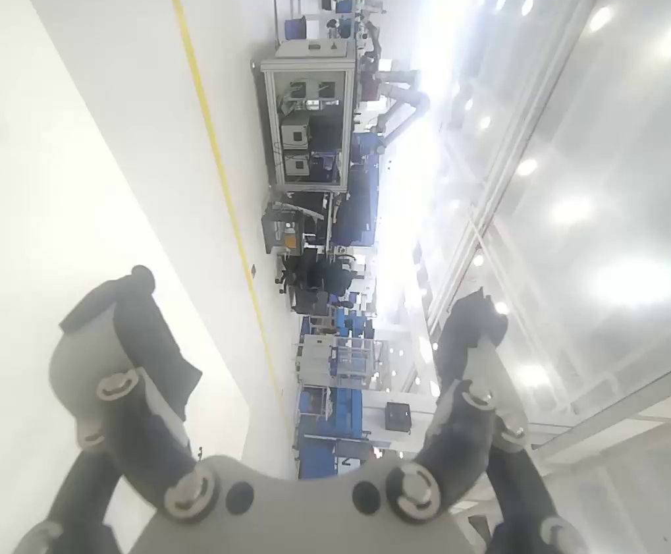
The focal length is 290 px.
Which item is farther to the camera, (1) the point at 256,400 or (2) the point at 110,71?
(1) the point at 256,400

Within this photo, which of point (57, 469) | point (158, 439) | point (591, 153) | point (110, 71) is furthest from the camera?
point (591, 153)

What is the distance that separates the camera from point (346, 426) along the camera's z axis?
578.3 cm

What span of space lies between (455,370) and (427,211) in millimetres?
7207

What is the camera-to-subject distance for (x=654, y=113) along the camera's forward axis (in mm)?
3490

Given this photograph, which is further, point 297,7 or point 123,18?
point 297,7

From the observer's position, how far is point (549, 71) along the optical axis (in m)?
4.534

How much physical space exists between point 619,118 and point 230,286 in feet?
15.761

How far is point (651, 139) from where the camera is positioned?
11.511 feet

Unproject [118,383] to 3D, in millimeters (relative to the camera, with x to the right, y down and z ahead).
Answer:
(-55, 27, 68)

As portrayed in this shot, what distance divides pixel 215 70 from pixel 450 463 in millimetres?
2502

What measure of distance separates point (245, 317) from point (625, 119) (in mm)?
4813

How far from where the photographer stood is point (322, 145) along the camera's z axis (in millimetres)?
3252

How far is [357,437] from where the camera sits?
5.689 meters

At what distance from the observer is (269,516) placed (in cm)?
5.3

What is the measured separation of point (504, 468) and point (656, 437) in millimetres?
5075

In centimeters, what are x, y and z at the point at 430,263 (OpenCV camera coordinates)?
(215.7, -29.9, 704.0)

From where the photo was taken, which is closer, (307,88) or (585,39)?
(307,88)

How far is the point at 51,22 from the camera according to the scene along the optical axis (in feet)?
2.815

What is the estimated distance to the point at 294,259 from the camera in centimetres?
422.5

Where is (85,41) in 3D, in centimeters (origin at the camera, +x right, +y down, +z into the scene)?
(-87.4, -81.9, 98.0)

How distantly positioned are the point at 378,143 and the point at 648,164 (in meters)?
2.879

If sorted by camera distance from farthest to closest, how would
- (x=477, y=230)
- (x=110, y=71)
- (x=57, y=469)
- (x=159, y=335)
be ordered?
(x=477, y=230) > (x=110, y=71) > (x=57, y=469) > (x=159, y=335)
